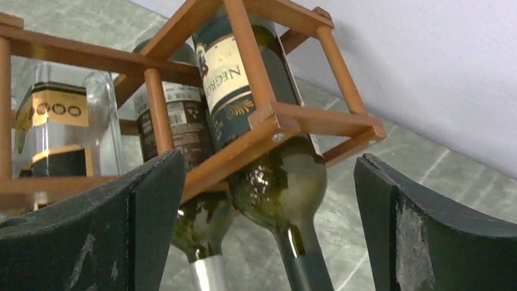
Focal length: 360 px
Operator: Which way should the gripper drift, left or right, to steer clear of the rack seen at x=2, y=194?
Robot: right
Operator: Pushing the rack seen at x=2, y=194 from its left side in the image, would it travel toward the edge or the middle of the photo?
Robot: the middle
